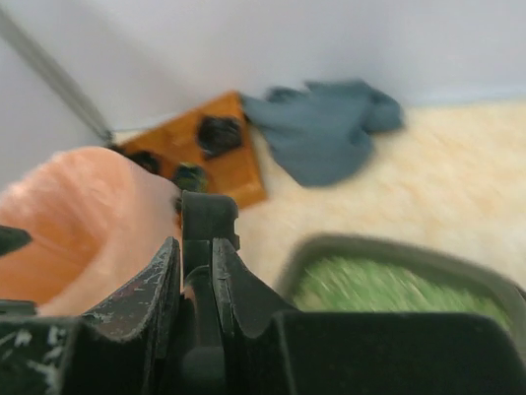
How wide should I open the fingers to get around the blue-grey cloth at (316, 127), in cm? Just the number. 20.7
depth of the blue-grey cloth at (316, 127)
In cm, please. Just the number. 57.4
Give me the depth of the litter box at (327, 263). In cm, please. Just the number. 49.4
